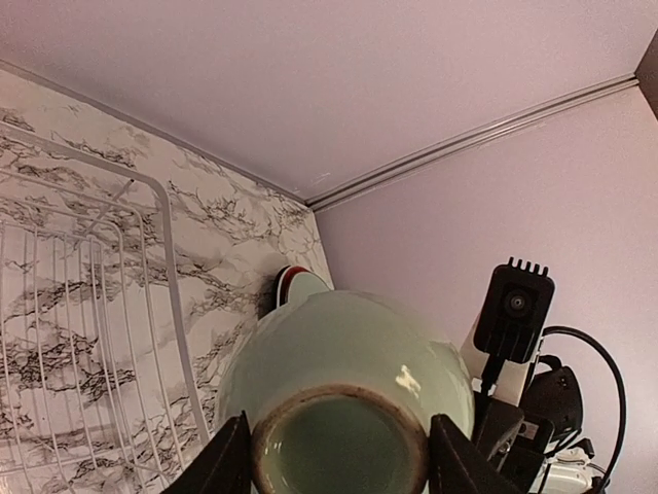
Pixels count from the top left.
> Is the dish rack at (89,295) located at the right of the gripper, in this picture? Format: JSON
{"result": false}
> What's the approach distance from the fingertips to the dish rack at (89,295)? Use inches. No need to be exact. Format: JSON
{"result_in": 7}
